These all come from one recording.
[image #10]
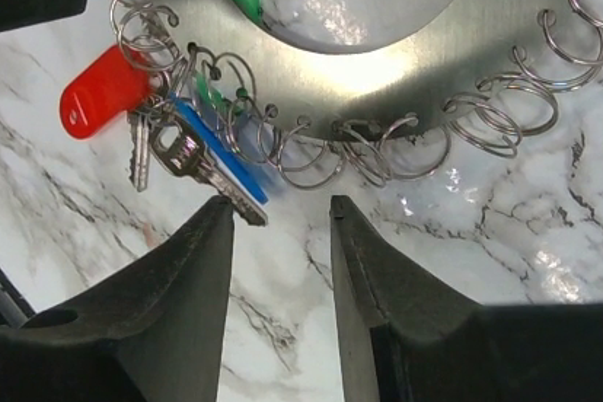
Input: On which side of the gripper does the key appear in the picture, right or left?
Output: Left
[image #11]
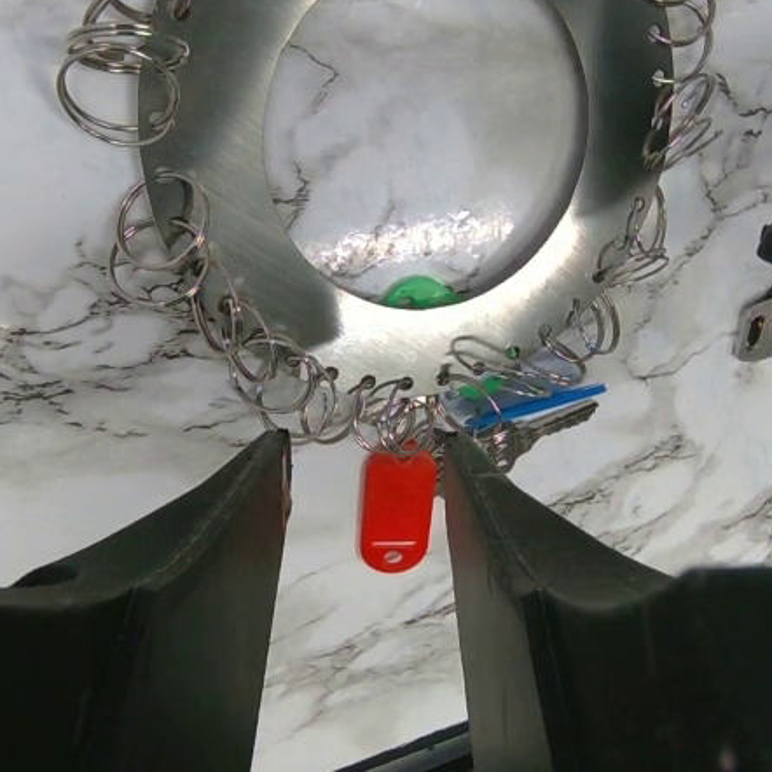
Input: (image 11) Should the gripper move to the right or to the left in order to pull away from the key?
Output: Left
